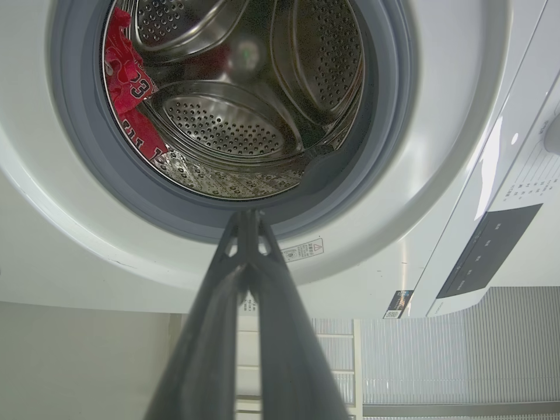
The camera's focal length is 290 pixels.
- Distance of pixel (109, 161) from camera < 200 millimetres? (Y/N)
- N.
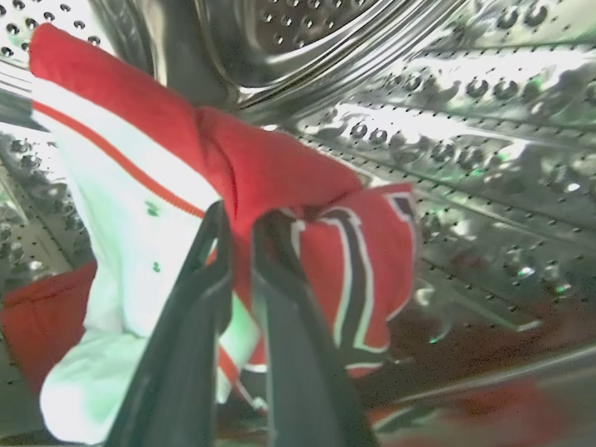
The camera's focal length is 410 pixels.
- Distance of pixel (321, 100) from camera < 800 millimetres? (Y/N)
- Y.
